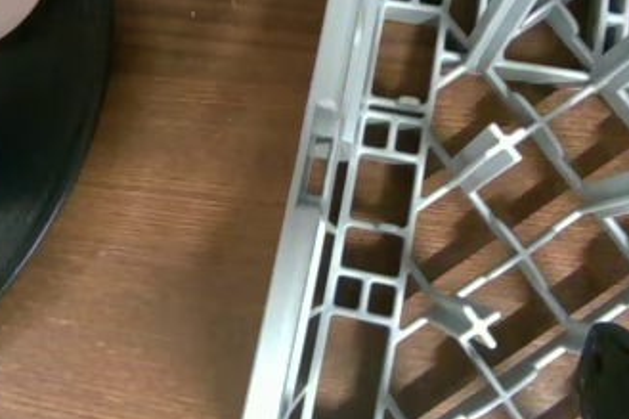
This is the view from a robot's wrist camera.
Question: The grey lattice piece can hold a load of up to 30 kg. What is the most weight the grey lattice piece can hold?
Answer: It can hold up to 30 kg.

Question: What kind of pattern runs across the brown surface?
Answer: Wood grain

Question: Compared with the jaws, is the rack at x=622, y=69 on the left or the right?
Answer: Right

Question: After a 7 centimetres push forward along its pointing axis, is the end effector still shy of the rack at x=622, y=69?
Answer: Yes

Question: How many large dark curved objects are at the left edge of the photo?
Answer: One

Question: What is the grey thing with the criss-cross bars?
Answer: A plastic lattice rack

